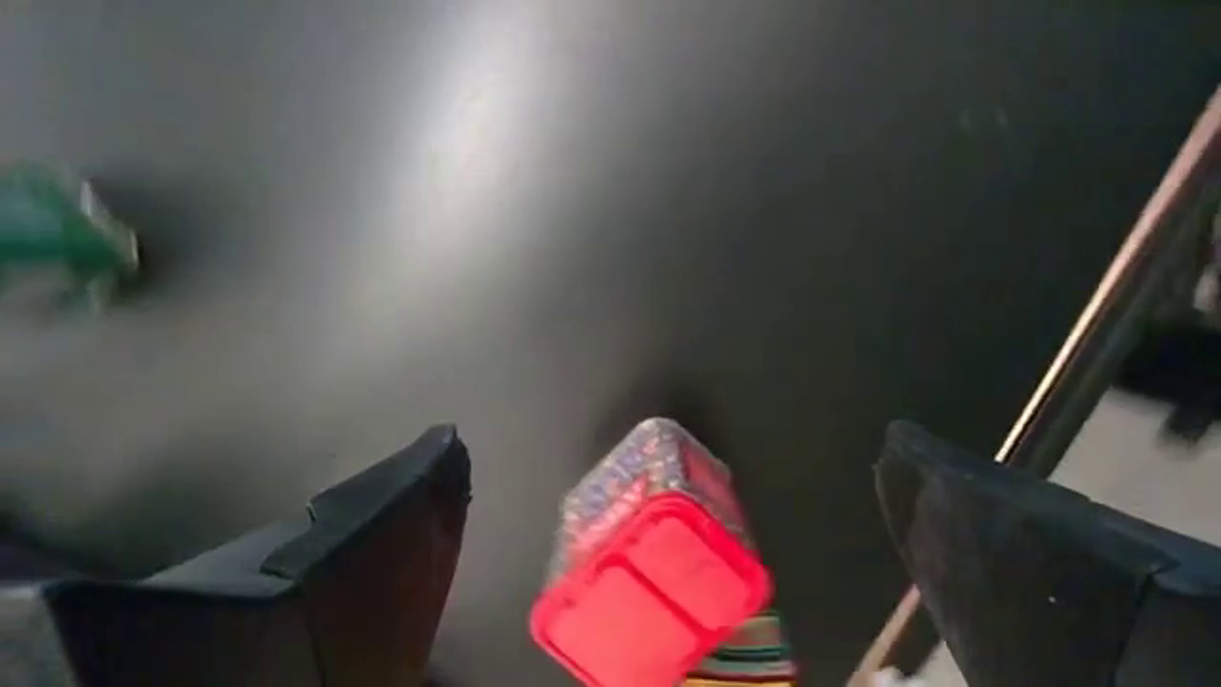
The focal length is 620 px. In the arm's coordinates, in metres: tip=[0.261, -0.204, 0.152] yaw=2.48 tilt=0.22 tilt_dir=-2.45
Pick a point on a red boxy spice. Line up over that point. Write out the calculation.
Red boxy spice: at (649, 584)
Going straight down, the gripper lands at: (625, 346)
Error right in the image ≈ 0.002 m
Error up in the image ≈ -0.062 m
Image right, in the arm's axes = (cos(yaw), sin(yaw)) = (cos(2.48), sin(2.48)) = (-0.789, 0.614)
Image up, in the arm's axes = (-sin(yaw), cos(yaw)) = (-0.614, -0.789)
Move = error right × image right + error up × image up = 0.002 × (-0.789, 0.614) + (-0.062) × (-0.614, -0.789) = (0.036, 0.050) m
Goal = tip + move = (0.261, -0.204) + (0.036, 0.050) = (0.297, -0.154) m
Length of the move = √(0.036² + 0.050²) = 0.062 m
Lined up before the move (within 0.02 m)? 0.062 ≥ 0.02, so no
